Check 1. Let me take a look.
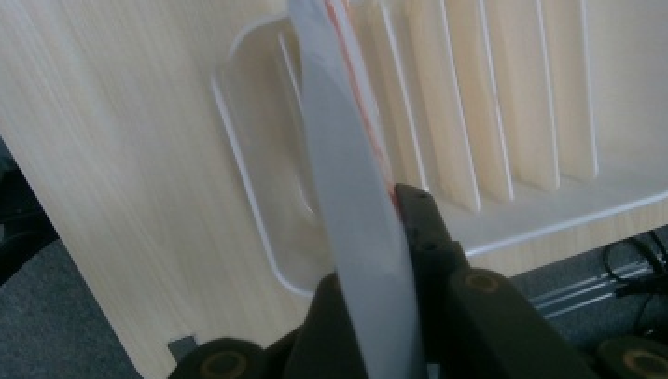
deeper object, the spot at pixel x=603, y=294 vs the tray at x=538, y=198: the spot at pixel x=603, y=294
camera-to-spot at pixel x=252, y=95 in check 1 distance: 27.4 cm
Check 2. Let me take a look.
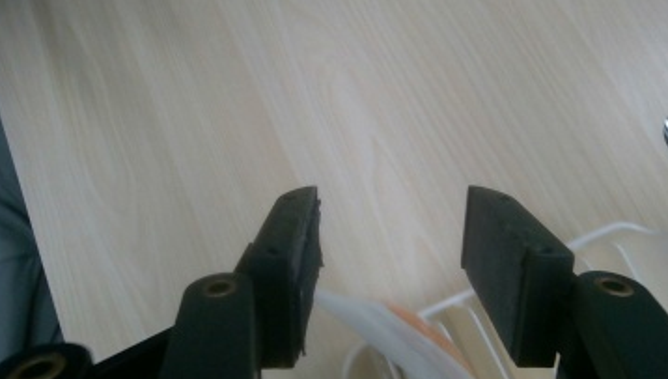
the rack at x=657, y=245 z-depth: 28.9 cm
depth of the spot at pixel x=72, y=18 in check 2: 35.7 cm
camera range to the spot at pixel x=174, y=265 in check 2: 30.2 cm
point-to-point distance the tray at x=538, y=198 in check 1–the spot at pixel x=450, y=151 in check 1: 6.2 cm
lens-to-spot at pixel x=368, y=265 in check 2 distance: 30.3 cm
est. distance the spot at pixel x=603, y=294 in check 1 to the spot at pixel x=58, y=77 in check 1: 126.6 cm
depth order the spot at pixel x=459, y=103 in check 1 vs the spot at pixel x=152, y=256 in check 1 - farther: the spot at pixel x=152, y=256 in check 1
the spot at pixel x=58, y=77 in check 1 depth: 26.5 cm
